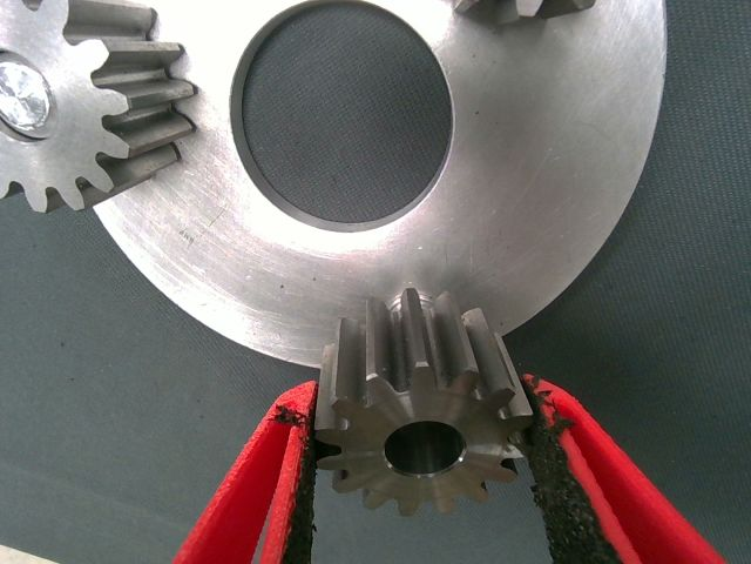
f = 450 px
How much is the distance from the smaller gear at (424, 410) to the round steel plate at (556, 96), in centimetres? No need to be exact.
7cm

